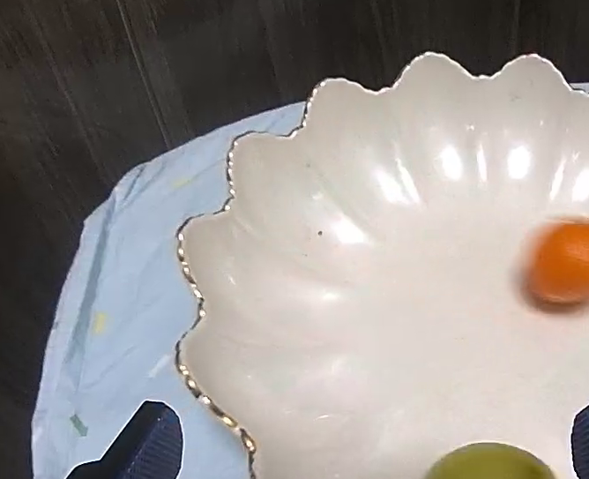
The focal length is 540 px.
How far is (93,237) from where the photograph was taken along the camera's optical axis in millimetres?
330

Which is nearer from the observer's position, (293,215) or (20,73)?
(293,215)

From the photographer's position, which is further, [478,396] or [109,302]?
[109,302]

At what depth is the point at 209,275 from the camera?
22.7 cm

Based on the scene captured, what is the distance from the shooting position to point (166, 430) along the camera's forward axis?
10.4 cm

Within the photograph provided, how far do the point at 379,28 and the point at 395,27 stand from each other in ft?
0.068

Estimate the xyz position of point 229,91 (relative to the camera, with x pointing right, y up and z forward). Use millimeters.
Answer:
(-57, 124, 444)

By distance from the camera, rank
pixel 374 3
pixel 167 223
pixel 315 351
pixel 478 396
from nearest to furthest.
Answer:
pixel 478 396 < pixel 315 351 < pixel 167 223 < pixel 374 3

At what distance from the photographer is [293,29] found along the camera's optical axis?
440 mm

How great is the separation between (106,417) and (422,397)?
0.497ft

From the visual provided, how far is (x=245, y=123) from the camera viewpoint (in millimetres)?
393

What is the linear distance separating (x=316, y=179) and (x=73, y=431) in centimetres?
18.0

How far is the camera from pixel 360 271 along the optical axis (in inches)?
10.98

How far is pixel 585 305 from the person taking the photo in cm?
24.1

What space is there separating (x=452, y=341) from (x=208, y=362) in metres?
0.118

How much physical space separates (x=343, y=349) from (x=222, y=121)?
0.272 m

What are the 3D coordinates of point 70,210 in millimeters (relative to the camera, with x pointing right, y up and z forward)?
(-185, 25, 421)

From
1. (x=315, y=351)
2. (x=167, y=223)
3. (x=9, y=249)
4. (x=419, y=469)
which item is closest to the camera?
(x=419, y=469)

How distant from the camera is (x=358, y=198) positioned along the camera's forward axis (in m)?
0.293

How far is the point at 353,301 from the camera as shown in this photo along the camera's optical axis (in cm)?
26.7

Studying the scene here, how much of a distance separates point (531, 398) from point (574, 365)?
2.8 centimetres

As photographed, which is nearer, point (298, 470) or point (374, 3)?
point (298, 470)

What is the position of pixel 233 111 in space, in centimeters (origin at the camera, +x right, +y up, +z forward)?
(-5.4, 10.9, 45.7)
